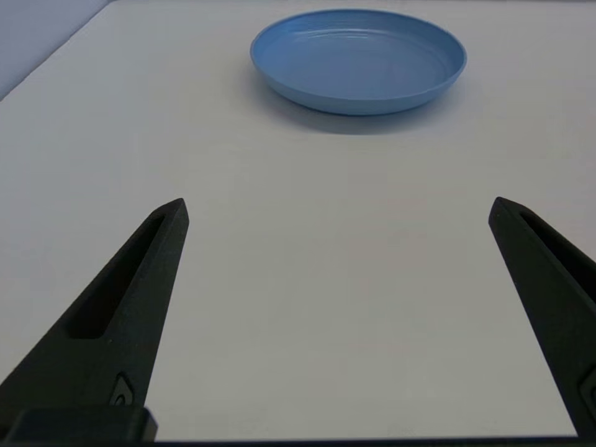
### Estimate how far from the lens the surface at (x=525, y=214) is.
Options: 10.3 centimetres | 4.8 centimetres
10.3 centimetres

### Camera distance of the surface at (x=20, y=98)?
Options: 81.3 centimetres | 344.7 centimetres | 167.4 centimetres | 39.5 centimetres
39.5 centimetres

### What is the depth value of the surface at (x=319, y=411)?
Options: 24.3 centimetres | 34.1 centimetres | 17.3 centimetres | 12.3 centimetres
17.3 centimetres

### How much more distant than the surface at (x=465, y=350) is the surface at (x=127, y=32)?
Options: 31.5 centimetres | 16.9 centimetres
31.5 centimetres

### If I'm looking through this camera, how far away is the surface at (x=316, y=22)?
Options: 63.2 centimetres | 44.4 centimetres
44.4 centimetres

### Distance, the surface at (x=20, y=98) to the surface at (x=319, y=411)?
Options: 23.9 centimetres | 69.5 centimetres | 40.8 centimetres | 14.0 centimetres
40.8 centimetres

